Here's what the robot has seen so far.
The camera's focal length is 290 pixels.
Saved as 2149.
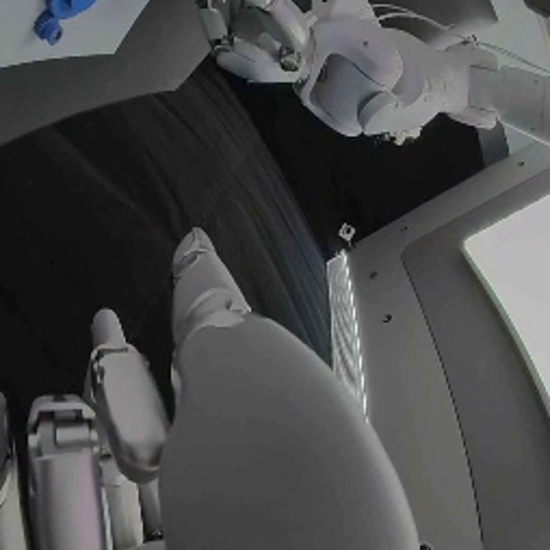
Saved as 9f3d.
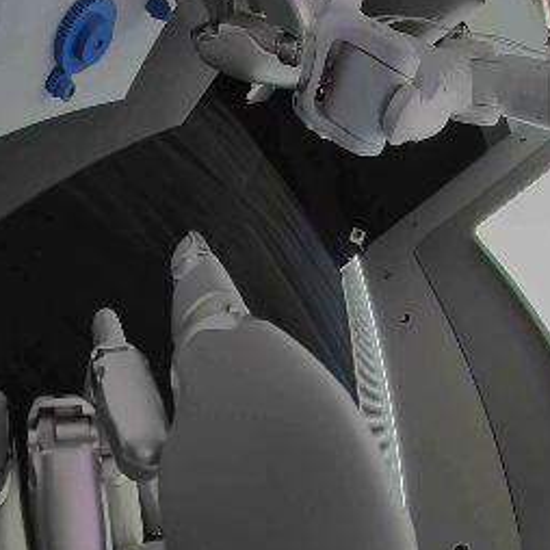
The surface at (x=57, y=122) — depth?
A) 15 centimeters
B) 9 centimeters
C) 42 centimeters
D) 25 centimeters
D) 25 centimeters

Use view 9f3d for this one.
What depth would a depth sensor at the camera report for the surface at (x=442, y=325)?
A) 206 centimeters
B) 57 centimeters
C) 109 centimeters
A) 206 centimeters

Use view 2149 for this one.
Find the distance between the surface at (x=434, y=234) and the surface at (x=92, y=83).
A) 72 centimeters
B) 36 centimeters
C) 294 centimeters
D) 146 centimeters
C) 294 centimeters

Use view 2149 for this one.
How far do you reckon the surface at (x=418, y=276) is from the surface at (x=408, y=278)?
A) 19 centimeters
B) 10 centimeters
B) 10 centimeters

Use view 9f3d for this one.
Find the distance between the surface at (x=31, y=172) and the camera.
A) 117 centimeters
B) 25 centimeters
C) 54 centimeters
B) 25 centimeters

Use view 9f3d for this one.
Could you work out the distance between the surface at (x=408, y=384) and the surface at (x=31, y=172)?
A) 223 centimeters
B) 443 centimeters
A) 223 centimeters

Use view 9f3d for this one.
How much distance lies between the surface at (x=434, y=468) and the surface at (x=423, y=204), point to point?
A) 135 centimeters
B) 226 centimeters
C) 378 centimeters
B) 226 centimeters

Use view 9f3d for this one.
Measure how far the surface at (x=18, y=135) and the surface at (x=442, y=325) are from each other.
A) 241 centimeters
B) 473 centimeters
A) 241 centimeters

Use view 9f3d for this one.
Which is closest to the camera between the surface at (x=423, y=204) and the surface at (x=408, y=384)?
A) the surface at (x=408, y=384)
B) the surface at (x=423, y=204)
A) the surface at (x=408, y=384)

